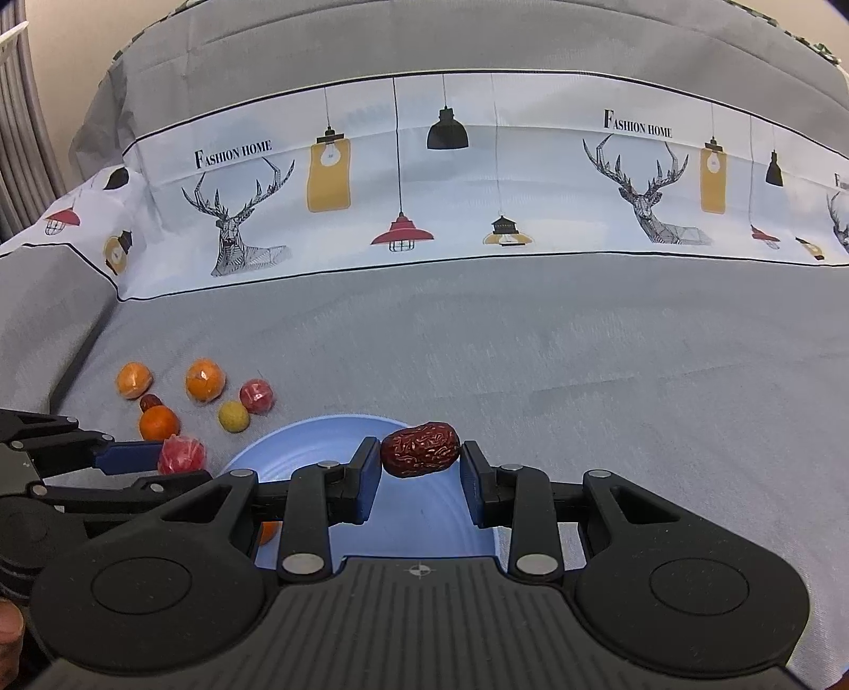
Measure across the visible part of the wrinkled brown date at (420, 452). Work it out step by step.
True span ≈ 1.8 cm
Opposite edges: (413, 427), (426, 473)
Span in the image = √((426 − 413)² + (473 − 427)²) = 48 px
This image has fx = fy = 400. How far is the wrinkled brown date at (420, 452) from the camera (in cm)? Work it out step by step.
Depth = focal length × true span / span in the image = 400 × 1.8 / 48 = 15.0 cm
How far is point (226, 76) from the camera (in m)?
0.425
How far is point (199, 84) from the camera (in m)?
0.424
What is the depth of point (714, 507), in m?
0.210
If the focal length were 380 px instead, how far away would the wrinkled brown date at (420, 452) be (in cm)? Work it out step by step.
Depth = focal length × true span / span in the image = 380 × 1.8 / 48 = 14.2 cm
